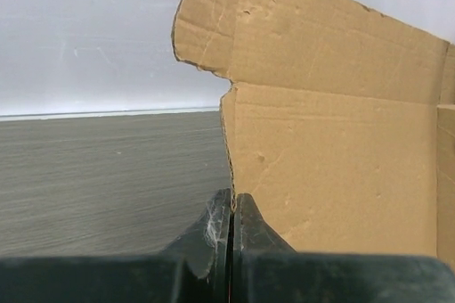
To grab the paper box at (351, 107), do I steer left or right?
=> Right
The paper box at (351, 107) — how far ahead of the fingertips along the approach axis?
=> 9.1 centimetres
